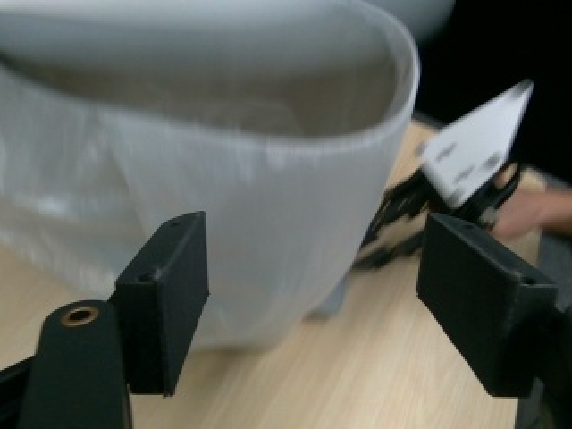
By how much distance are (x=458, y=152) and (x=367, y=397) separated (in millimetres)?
213

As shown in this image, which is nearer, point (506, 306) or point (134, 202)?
point (506, 306)

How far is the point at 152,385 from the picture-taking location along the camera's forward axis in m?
0.072

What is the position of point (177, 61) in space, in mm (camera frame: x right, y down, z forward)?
(-81, -114, 289)

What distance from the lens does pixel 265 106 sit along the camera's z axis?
0.302m

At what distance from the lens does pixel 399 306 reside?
0.389 metres

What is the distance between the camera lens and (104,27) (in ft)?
0.784

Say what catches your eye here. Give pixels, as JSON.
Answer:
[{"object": "translucent bag", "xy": [197, 204]}]

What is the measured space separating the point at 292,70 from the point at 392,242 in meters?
0.235

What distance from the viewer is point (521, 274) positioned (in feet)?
0.230

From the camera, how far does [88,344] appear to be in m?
0.059

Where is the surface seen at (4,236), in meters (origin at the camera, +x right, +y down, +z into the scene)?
(-0.144, 0.011, 0.195)

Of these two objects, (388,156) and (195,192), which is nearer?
(195,192)

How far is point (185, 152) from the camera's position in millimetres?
145

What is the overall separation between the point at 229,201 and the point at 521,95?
0.225 meters

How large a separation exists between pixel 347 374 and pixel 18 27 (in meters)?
0.332

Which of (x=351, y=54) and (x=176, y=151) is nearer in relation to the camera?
(x=176, y=151)

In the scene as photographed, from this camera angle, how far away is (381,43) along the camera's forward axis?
9.67 inches
